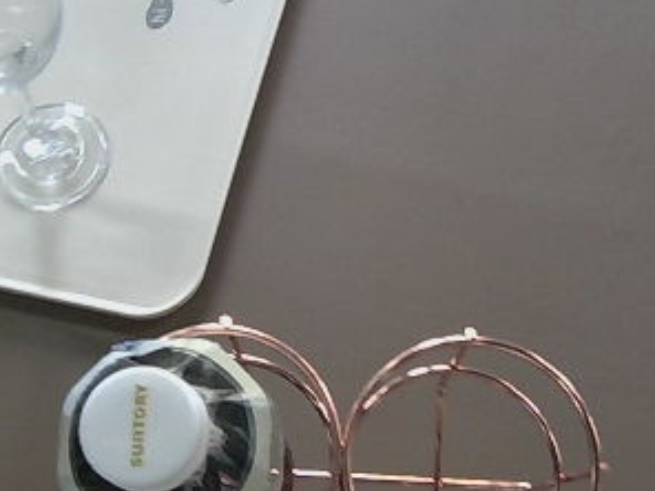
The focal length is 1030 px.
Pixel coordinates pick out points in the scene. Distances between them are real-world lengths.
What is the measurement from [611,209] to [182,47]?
0.28m

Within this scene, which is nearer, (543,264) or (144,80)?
(543,264)

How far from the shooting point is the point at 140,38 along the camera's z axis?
647mm

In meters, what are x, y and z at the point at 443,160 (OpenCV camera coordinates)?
(0.068, -0.050, 0.611)

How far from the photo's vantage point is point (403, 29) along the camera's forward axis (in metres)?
0.65

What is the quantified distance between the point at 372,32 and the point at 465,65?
62mm

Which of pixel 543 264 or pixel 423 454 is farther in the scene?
pixel 543 264

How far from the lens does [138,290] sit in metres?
0.58

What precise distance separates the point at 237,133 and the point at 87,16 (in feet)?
0.43

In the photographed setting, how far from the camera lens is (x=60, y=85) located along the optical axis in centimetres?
63.3

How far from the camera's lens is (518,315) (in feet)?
1.87

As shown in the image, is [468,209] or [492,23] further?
[492,23]

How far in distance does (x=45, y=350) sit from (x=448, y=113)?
27.3 centimetres

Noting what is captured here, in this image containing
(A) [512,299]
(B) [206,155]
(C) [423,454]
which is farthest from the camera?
(B) [206,155]

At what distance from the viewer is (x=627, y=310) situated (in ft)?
1.87

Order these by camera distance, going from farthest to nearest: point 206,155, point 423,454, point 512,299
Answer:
point 206,155 > point 512,299 > point 423,454

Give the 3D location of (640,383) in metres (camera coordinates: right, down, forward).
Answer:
(0.168, 0.074, 0.554)

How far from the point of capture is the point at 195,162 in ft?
2.00

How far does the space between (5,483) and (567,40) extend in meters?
0.42

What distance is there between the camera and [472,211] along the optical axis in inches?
23.51

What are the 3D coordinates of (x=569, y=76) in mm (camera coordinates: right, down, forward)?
(147, -103, 633)

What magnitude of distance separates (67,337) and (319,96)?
20.8 cm

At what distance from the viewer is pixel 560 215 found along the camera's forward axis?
59.5 cm
